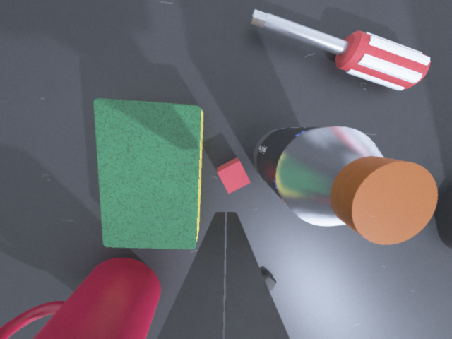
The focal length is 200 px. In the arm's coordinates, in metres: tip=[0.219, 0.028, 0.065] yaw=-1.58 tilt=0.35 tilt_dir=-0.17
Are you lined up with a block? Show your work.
Block: pixel (233, 175)
Where the gripper would land: (222, 184)
Offset right in the image ≈ 0.008 m
Offset up in the image ≈ 0.014 m
Image right, in the arm's axes = (cos(yaw), sin(yaw)) = (cos(-1.58), sin(-1.58)) = (-0.009, -1.000)
Image up, in the arm's axes = (-sin(yaw), cos(yaw)) = (1.000, -0.009)
Move = offset right × image right + offset up × image up = 0.008 × (-0.009, -1.000) + 0.014 × (1.000, -0.009) = (0.014, -0.008) m
New position = tip + move = (0.219, 0.028) + (0.014, -0.008) = (0.233, 0.020) m
Distance to move = √(0.014² + (-0.008)²) = 0.016 m
Lined up (within 0.02 m)? 0.016 < 0.02, so yes
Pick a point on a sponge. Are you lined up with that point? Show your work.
Sponge: pixel (149, 173)
Where the gripper would land: (222, 184)
Offset right in the image ≈ -0.056 m
Offset up in the image ≈ 0.017 m
Image right, in the arm's axes = (cos(yaw), sin(yaw)) = (cos(-1.58), sin(-1.58)) = (-0.009, -1.000)
Image up, in the arm's axes = (-sin(yaw), cos(yaw)) = (1.000, -0.009)
Move = offset right × image right + offset up × image up = -0.056 × (-0.009, -1.000) + 0.017 × (1.000, -0.009) = (0.018, 0.056) m
New position = tip + move = (0.219, 0.028) + (0.018, 0.056) = (0.237, 0.084) m
Distance to move = √(0.018² + 0.056²) = 0.059 m
Lined up (within 0.02 m)? 0.059 ≥ 0.02, so no
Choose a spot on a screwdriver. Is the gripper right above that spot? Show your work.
Screwdriver: pixel (357, 52)
Where the gripper would land: (222, 184)
Offset right in the image ≈ 0.096 m
Offset up in the image ≈ 0.107 m
Image right, in the arm's axes = (cos(yaw), sin(yaw)) = (cos(-1.58), sin(-1.58)) = (-0.009, -1.000)
Image up, in the arm's axes = (-sin(yaw), cos(yaw)) = (1.000, -0.009)
Move = offset right × image right + offset up × image up = 0.096 × (-0.009, -1.000) + 0.107 × (1.000, -0.009) = (0.106, -0.097) m
New position = tip + move = (0.219, 0.028) + (0.106, -0.097) = (0.325, -0.069) m
Distance to move = √(0.106² + (-0.097)²) = 0.144 m
Lined up (within 0.02 m)? 0.144 ≥ 0.02, so no
